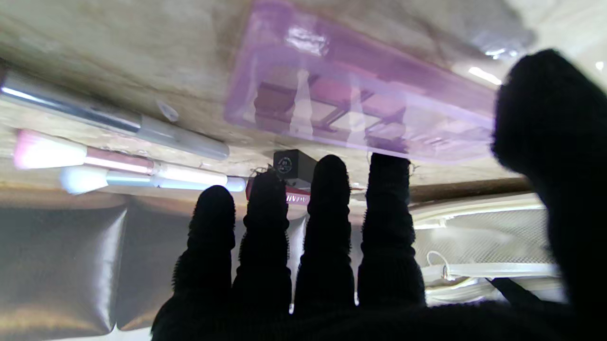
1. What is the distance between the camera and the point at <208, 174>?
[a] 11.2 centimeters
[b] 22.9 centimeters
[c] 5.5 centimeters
b
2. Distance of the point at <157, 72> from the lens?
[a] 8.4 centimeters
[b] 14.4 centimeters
a
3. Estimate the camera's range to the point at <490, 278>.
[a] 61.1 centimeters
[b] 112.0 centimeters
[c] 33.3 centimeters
c
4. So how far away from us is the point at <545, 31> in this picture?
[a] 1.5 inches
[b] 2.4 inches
b
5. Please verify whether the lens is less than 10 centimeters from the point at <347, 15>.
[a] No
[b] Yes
b
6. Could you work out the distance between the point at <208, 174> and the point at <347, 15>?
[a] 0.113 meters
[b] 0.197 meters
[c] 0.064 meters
b
